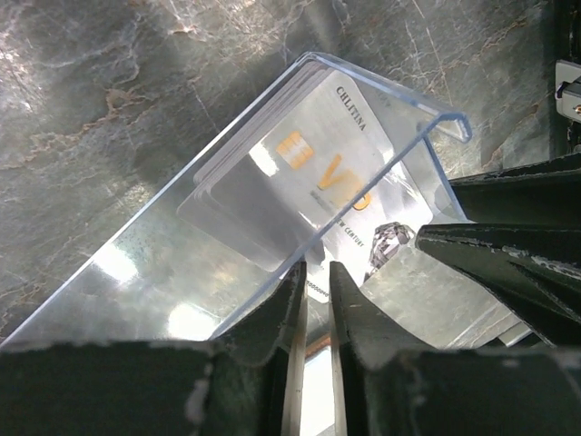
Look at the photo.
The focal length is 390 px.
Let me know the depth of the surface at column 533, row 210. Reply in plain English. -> The estimated depth of the surface at column 533, row 210 from the camera is 0.122 m.
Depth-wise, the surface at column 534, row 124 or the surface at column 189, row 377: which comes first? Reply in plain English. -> In the comparison between the surface at column 534, row 124 and the surface at column 189, row 377, the closer to the camera is the surface at column 189, row 377.
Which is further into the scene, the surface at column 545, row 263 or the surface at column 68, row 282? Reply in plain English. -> Ranking the surface at column 545, row 263 and the surface at column 68, row 282 by depth, the farther comes out as the surface at column 68, row 282.
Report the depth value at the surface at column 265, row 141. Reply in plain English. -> The distance between the lens and the surface at column 265, row 141 is 0.131 m.
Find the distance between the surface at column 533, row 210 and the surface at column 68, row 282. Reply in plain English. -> The real-world distance between the surface at column 533, row 210 and the surface at column 68, row 282 is approximately 0.161 m.
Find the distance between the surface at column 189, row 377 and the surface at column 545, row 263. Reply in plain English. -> The surface at column 189, row 377 and the surface at column 545, row 263 sit about 0.098 m from each other.
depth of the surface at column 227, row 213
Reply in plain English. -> From the lens, the surface at column 227, row 213 is about 0.143 m away.
